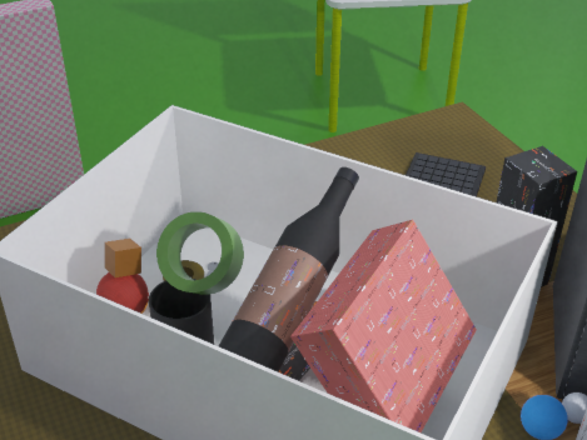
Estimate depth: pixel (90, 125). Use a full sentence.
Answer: From the viewpoint of this photo, pixel (90, 125) is 2.84m away.
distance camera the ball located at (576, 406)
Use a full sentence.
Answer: The z-distance from the camera to the ball located at (576, 406) is 1.11m.
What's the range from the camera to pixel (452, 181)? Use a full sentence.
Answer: As far as I can tell, pixel (452, 181) is 1.53m from the camera.
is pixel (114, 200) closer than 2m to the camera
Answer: Yep.
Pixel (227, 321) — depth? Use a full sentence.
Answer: Measured from the camera, pixel (227, 321) is 1.27m away.
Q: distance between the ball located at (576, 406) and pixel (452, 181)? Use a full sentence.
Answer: The ball located at (576, 406) and pixel (452, 181) are 0.53m apart.
